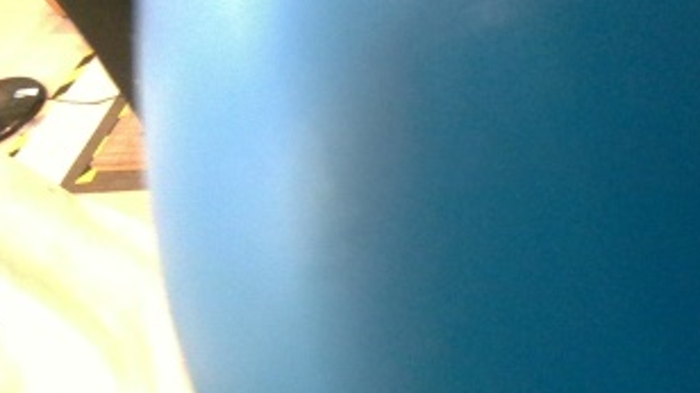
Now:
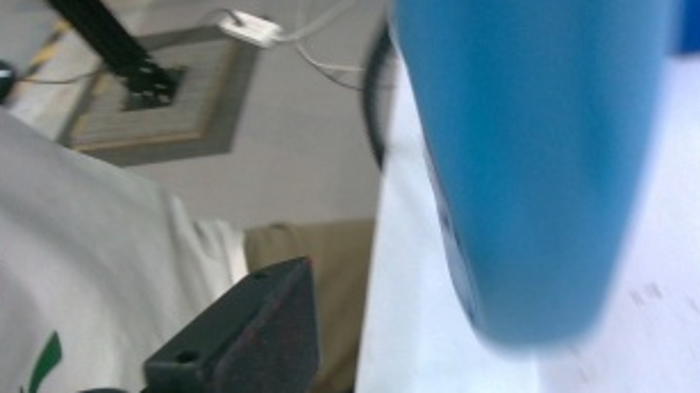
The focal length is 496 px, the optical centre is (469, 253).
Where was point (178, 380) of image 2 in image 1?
on the gripper
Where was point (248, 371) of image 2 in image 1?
on the gripper
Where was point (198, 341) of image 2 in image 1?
on the gripper
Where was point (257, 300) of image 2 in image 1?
on the gripper
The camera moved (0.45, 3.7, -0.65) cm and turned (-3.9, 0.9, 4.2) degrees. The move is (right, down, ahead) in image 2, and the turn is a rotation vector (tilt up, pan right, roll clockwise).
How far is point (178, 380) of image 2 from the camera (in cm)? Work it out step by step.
In image 1: it moves with the camera, so can't triangulate
Depth by eye ≈ 6.1 cm
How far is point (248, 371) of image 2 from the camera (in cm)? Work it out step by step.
In image 1: it moves with the camera, so can't triangulate
Depth by eye ≈ 7.0 cm
